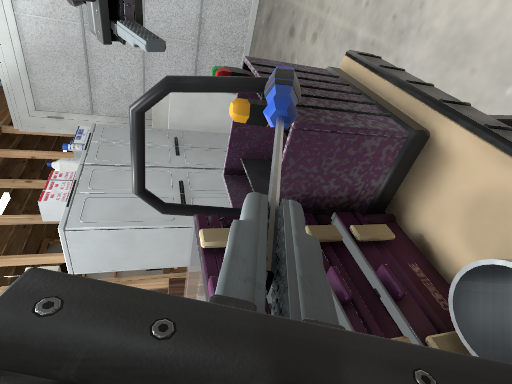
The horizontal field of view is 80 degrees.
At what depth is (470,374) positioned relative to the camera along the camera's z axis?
6.2 cm

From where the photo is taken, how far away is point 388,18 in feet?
5.073

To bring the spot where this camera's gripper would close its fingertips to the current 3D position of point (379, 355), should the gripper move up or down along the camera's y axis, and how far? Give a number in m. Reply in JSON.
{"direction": "down", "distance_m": 0.022}

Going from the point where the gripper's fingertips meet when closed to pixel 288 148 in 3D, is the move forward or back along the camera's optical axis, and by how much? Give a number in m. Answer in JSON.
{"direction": "forward", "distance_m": 0.210}

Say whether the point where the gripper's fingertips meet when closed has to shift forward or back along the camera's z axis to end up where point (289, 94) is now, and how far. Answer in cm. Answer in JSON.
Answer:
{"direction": "forward", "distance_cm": 9.1}

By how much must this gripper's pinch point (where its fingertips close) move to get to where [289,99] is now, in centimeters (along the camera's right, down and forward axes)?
(1.8, -8.0, 7.6)

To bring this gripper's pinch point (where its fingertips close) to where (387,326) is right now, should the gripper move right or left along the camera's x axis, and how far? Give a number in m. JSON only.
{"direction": "right", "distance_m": 0.125}

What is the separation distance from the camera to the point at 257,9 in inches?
133.74

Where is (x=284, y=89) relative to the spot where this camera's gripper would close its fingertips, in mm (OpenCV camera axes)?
(16, -94, 95)

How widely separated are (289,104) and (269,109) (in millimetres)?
15

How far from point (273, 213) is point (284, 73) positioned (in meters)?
0.175

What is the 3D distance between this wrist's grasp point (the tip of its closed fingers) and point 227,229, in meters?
0.198

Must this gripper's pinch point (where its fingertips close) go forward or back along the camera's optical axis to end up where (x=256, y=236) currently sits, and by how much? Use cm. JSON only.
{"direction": "back", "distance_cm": 4.1}

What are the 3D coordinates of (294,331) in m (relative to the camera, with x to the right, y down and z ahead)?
(0.008, 0.028, 0.062)

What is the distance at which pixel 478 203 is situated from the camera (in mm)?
347

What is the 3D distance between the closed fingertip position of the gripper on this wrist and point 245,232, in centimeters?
4.2

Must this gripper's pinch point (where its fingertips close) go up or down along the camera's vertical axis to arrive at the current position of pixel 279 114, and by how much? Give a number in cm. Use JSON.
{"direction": "up", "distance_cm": 6.8}

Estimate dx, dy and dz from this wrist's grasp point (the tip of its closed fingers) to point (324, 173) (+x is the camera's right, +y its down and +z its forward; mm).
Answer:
(83, -35, 250)

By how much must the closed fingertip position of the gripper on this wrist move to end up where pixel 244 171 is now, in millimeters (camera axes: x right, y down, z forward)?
(-33, -57, 532)
